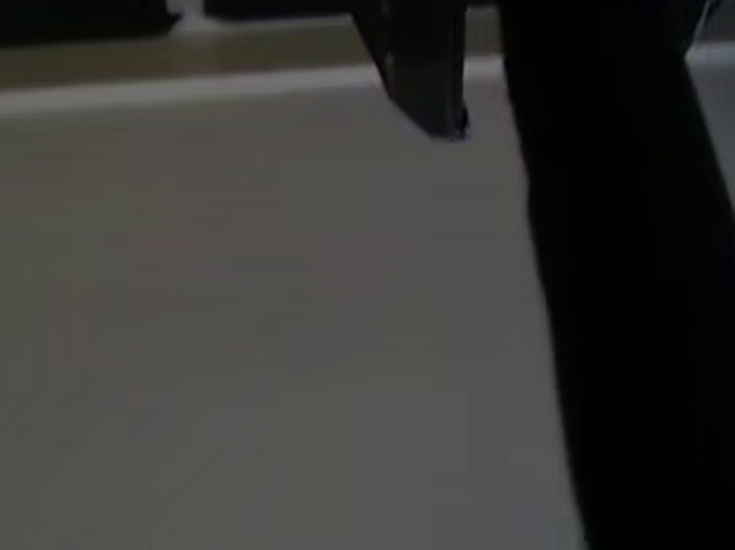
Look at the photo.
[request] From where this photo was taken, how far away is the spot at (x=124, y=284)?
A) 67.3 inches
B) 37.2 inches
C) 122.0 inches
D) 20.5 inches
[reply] D) 20.5 inches
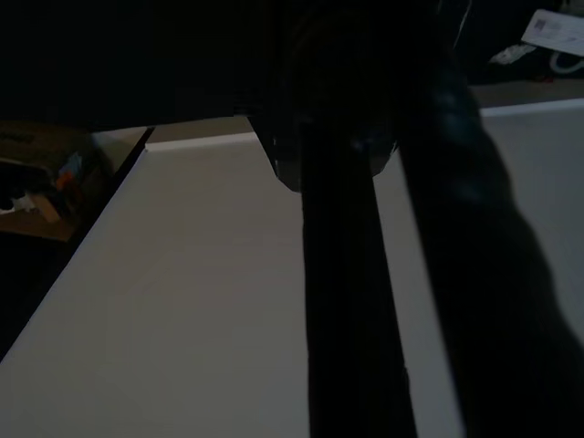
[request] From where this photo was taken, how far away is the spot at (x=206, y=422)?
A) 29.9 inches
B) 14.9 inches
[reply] B) 14.9 inches
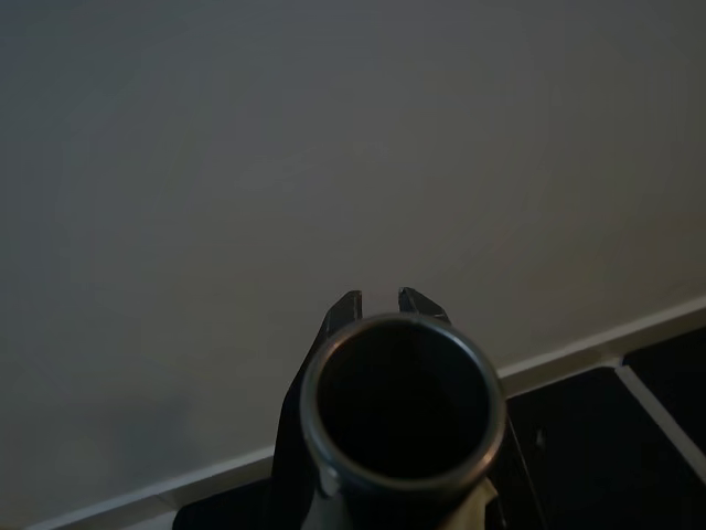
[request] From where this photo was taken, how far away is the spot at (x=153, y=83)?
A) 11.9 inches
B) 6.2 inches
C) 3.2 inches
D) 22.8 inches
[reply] A) 11.9 inches
